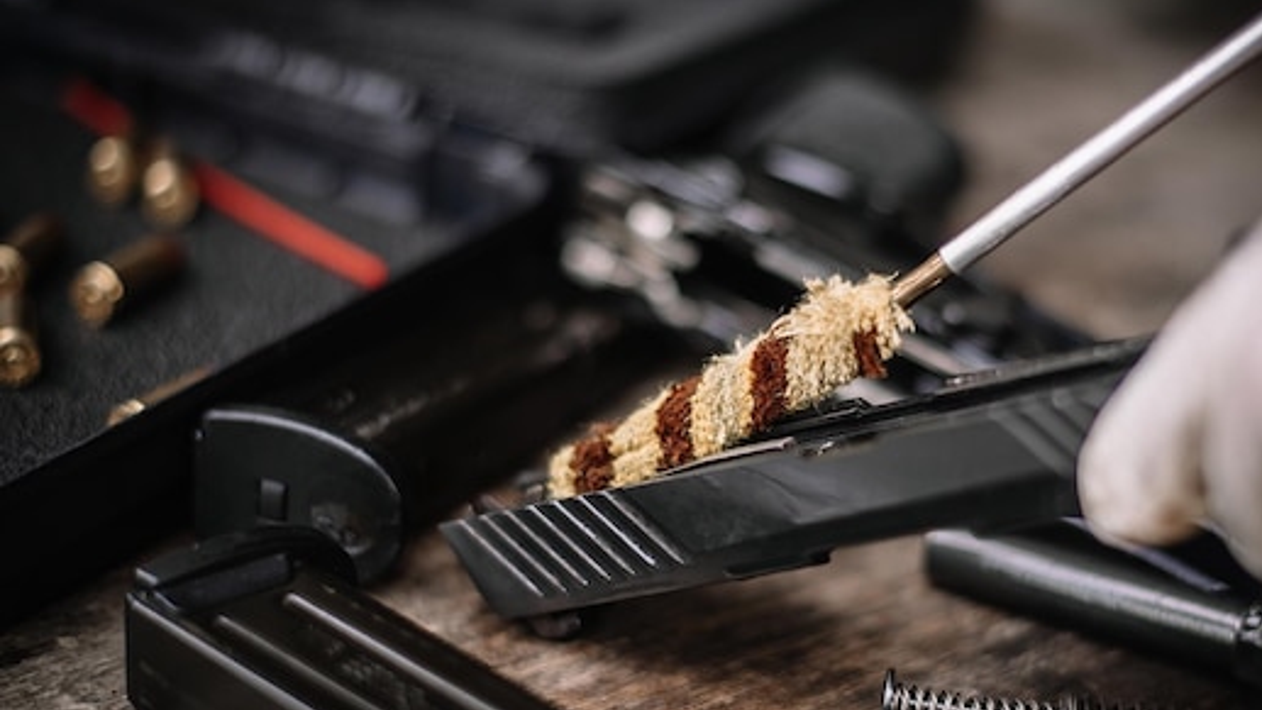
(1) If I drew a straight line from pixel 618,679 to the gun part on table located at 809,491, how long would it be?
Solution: I get 7.5 cm.
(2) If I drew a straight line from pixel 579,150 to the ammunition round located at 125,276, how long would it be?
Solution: I get 11.9 cm.
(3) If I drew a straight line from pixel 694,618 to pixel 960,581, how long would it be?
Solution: I get 5.6 cm.
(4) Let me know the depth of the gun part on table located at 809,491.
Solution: Roughly 42.3 cm.
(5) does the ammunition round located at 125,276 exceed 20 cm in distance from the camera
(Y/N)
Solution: Y
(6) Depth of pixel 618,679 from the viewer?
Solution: About 47.7 cm.
